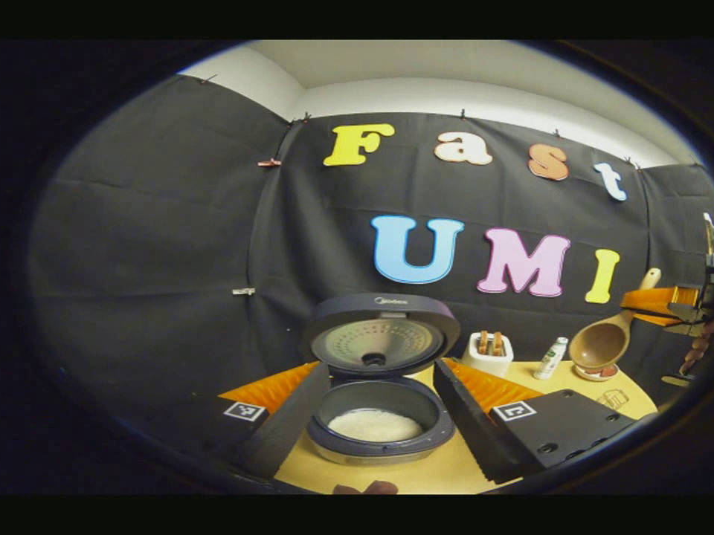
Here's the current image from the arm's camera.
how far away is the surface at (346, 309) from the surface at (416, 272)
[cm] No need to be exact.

Around 63cm

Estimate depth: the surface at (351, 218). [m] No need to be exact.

Around 0.90m

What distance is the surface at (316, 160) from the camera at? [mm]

Around 934mm

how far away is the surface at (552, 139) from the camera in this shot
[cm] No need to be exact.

Around 62cm

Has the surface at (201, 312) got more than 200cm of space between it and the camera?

No

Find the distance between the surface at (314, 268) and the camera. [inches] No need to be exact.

Around 37in

